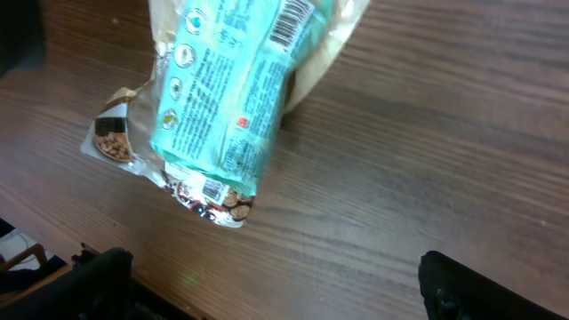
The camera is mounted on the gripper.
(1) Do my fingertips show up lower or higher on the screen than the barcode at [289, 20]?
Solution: Lower.
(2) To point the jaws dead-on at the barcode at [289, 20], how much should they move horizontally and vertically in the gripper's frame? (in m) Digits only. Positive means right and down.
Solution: [0.003, -0.074]
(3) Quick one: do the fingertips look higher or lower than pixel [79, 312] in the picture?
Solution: Higher.
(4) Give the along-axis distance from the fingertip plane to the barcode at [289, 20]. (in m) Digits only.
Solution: 0.090
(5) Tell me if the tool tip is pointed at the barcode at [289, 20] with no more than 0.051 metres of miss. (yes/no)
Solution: No.
